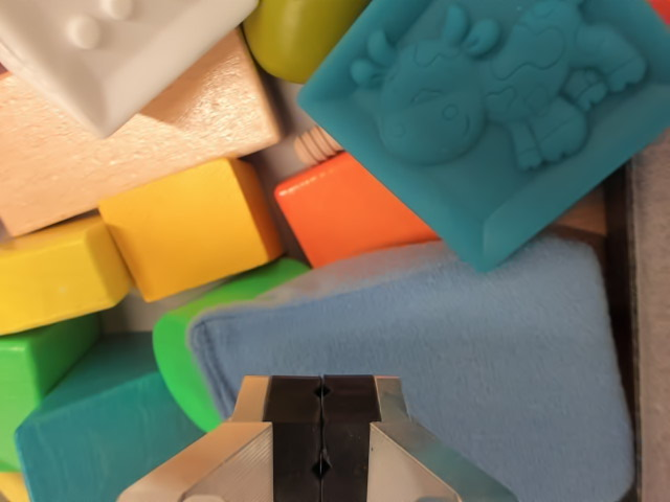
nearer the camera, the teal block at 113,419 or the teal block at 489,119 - The teal block at 489,119.
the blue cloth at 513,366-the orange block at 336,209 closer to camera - The blue cloth.
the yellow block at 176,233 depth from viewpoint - 6.0 inches.
